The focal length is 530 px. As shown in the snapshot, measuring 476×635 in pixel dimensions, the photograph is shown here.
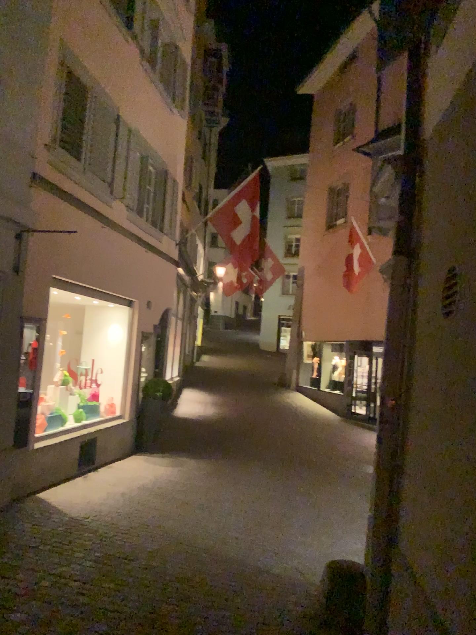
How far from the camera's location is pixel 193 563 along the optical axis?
468 cm

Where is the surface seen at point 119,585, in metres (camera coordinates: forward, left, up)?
(4.09, 0.92, -2.13)

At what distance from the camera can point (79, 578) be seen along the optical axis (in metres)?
4.12

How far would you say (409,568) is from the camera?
2.65m

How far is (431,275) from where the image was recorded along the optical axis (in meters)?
3.04

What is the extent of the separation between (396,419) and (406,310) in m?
0.72

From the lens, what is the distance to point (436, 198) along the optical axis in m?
3.12

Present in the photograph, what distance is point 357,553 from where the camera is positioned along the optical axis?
489 centimetres

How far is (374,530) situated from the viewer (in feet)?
11.2

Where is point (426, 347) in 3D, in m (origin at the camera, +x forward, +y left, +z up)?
(2.89, -1.04, -0.20)

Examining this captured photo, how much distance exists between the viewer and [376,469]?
3467 millimetres

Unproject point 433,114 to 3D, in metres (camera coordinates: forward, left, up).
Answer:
(3.04, -1.14, 1.13)

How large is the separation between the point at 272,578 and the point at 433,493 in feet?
8.23

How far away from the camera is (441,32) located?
294 cm
